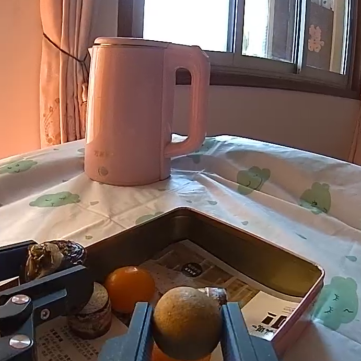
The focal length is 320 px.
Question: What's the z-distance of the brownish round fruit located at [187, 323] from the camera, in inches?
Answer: Its depth is about 3.9 in.

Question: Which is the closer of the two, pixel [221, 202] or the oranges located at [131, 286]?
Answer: the oranges located at [131, 286]

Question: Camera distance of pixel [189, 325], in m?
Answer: Somewhere near 0.098 m.

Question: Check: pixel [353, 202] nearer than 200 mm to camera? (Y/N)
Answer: N

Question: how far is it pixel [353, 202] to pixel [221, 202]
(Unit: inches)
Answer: Around 6.9 in.

